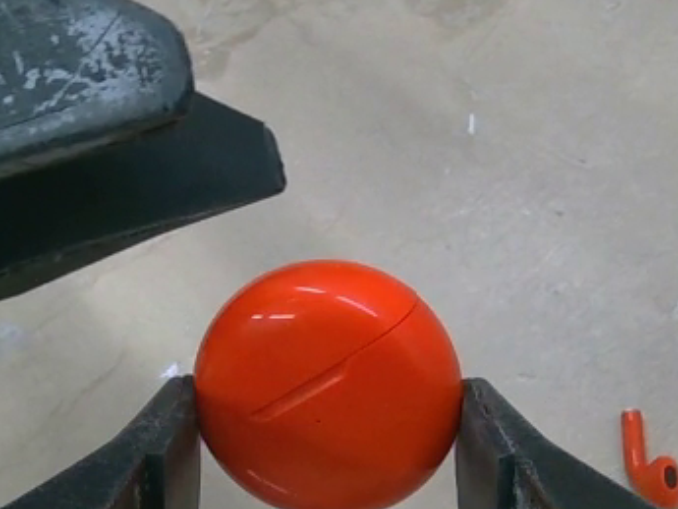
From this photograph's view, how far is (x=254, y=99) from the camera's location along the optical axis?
34.7cm

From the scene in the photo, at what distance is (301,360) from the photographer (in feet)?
0.419

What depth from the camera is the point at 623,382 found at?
0.245 m

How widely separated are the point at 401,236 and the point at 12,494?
0.590 ft

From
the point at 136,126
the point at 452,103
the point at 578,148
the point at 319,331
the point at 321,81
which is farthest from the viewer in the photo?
the point at 321,81

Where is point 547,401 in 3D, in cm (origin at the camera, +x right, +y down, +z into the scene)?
(6.8, 4.8, 24.9)

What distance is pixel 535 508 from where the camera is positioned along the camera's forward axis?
0.272 feet

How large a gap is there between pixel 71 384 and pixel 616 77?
0.244 m

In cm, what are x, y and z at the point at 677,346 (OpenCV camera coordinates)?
(10.8, 3.0, 24.5)

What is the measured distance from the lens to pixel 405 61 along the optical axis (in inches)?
13.07

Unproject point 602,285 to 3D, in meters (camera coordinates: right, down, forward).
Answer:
(0.089, 0.011, 0.262)

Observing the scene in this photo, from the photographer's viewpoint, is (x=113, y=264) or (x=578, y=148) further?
(x=113, y=264)

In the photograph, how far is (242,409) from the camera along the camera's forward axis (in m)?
0.131

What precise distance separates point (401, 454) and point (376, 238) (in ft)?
0.556

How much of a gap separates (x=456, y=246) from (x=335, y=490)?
0.163m

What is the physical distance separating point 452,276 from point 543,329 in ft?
0.125

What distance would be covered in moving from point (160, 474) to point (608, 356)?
0.622 ft

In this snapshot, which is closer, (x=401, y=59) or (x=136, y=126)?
(x=136, y=126)

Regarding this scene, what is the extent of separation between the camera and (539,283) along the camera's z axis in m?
0.268

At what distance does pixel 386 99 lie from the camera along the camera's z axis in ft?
1.069

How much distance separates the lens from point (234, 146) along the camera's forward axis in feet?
0.466

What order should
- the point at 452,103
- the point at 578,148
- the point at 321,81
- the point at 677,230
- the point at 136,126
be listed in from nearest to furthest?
1. the point at 136,126
2. the point at 677,230
3. the point at 578,148
4. the point at 452,103
5. the point at 321,81

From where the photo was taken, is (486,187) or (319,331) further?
(486,187)
